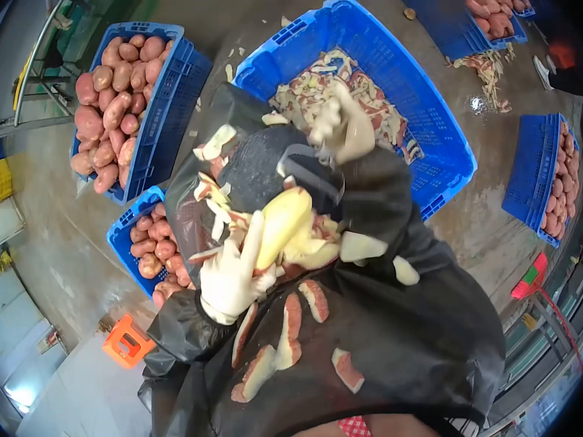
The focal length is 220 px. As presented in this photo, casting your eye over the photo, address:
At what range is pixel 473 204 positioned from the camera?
0.748 m

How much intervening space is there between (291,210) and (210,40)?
0.889 metres

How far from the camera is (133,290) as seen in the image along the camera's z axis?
1.181 metres

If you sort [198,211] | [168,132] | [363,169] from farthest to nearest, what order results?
[168,132], [198,211], [363,169]

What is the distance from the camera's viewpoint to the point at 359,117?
0.848ft

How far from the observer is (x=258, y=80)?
0.492m

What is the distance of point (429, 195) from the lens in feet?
1.687

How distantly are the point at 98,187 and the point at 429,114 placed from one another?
101.1 centimetres

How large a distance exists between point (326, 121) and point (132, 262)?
80.9 centimetres

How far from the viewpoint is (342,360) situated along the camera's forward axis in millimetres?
171

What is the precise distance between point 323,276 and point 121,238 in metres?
0.742

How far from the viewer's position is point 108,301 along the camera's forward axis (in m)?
1.237

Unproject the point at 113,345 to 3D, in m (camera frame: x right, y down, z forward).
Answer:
(-1.231, 0.910, 0.990)

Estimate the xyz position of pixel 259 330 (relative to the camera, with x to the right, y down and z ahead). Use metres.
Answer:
(-0.038, 0.143, 0.256)

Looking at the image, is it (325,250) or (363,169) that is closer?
(363,169)

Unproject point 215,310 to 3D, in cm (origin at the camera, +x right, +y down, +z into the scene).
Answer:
(-10.1, 12.6, 27.2)

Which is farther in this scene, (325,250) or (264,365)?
(325,250)

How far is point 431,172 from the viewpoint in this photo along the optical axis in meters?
0.588

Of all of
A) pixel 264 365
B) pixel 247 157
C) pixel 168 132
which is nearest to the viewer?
pixel 264 365

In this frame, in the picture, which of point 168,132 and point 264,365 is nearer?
point 264,365

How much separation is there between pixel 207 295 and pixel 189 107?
0.700 m

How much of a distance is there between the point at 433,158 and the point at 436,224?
33.2 cm

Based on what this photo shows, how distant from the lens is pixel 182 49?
43.1cm
